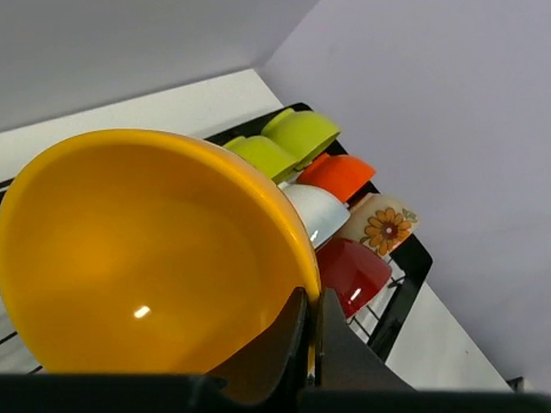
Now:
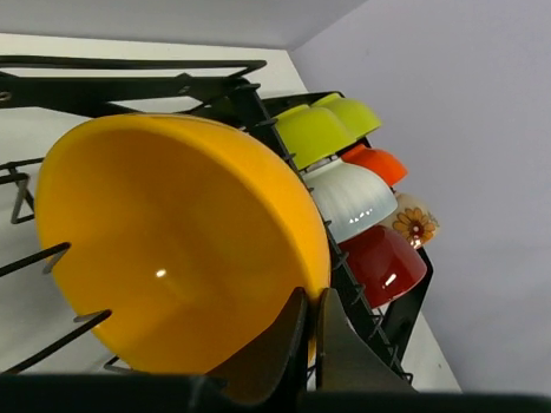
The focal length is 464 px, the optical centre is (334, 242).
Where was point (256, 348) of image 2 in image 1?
on the gripper
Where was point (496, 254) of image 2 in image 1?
[505, 231]
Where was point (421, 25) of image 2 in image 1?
[380, 13]
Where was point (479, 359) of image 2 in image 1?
[510, 339]
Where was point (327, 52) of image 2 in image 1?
[296, 60]
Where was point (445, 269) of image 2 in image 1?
[456, 254]
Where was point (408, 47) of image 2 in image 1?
[372, 38]
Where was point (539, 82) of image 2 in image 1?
[513, 45]
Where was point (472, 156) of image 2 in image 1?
[459, 135]
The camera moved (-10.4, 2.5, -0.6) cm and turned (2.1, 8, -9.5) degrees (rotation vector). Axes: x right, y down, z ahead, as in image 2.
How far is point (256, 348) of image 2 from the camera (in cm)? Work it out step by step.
In image 1: it moves with the camera, so can't triangulate
Depth ≈ 9.4 cm
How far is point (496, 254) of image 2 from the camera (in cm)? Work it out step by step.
In image 1: (505, 231)
Lens distortion: small
With the camera's turn undone = (505, 231) rotated by (-2.1, -8, 9.5) degrees = (433, 270)
Shift in x = 433 - 496 = -63 px
Pixels from centre = 433 - 334 = 99 px
Depth = (focal length × move right - pixels from centre × move ahead) / shift = (464 × (-10.4) - 99 × (-0.6)) / (-63) = (-4825.6 - (-59.4)) / (-63) = -4766.2 / (-63) = 75.7 cm
